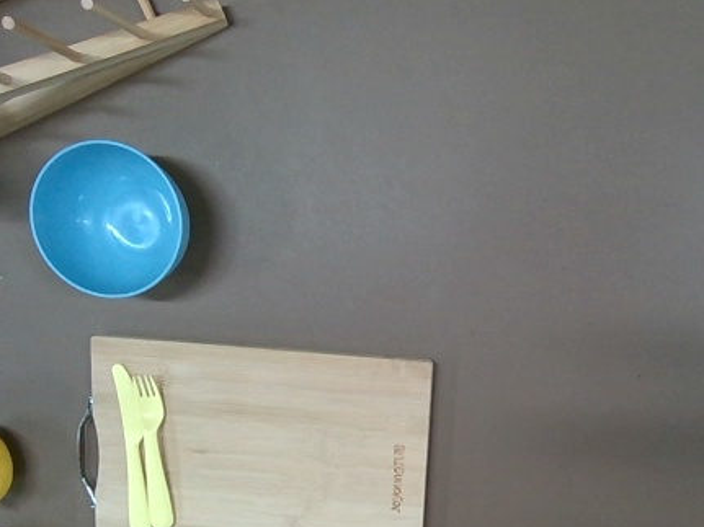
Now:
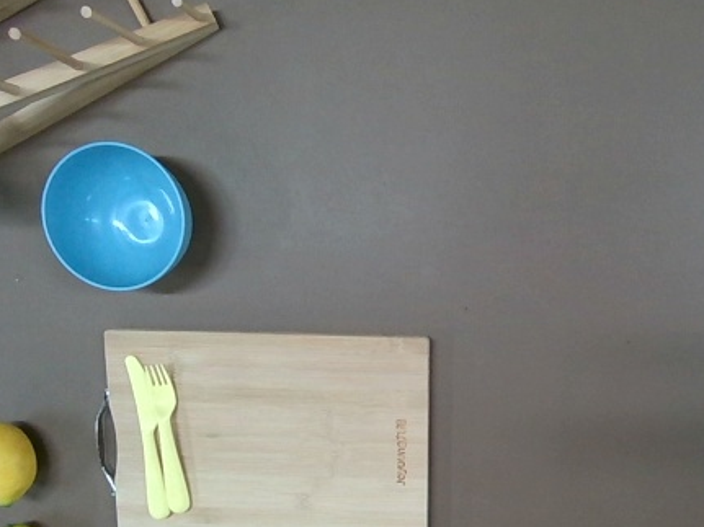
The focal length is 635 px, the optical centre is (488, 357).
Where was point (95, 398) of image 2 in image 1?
[78, 406]
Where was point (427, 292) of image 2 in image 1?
[433, 314]
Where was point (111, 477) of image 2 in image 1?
[92, 489]
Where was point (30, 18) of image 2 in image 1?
[26, 4]
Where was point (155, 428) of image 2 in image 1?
[141, 440]
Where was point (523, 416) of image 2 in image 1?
[526, 447]
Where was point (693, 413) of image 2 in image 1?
[702, 453]
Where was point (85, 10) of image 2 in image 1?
[86, 1]
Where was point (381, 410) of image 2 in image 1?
[379, 434]
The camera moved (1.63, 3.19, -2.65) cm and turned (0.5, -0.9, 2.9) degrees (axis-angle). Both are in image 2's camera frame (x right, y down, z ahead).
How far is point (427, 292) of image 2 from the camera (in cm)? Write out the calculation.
Match in image 1: (433, 314)
Lens distortion: small
Corrected for the turn = (433, 314) rotated by (-0.5, 0.9, -2.9) degrees = (441, 322)
Shift in y = 322 − 292 = 30 px
Pixels from centre = 322 − 357 = -35 px
Depth = (focal length × move down − pixels from centre × move ahead) ÷ shift = (635 × 3.19 − (-35) × (-2.65)) ÷ 30 = (2025.65 − 92.75) ÷ 30 = 1932.9 ÷ 30 = 64.4 cm
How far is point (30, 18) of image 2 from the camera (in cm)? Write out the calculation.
Match in image 1: (26, 4)
Lens distortion: small
Corrected for the turn = (26, 4) rotated by (-0.5, 0.9, -2.9) degrees = (26, 38)
Shift in y = 38 − 18 = 20 px
Pixels from centre = 38 − 357 = -319 px
Depth = (focal length × move down − pixels from centre × move ahead) ÷ shift = (635 × 3.19 − (-319) × (-2.65)) ÷ 20 = (2025.65 − 845.35) ÷ 20 = 1180.3 ÷ 20 = 59.0 cm
